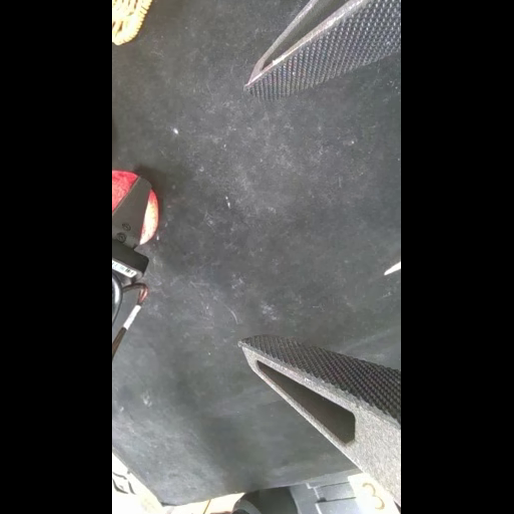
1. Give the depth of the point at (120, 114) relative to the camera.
about 28.9 cm
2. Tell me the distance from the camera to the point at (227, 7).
about 21.2 cm
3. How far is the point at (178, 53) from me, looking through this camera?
about 24.0 cm
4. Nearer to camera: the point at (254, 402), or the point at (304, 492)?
the point at (254, 402)
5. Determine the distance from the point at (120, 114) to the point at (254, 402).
about 34.3 cm
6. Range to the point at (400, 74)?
about 18.8 cm
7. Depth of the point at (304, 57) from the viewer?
about 10.2 cm
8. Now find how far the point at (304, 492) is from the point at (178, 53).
about 59.2 cm
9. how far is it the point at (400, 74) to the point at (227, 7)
about 12.4 cm
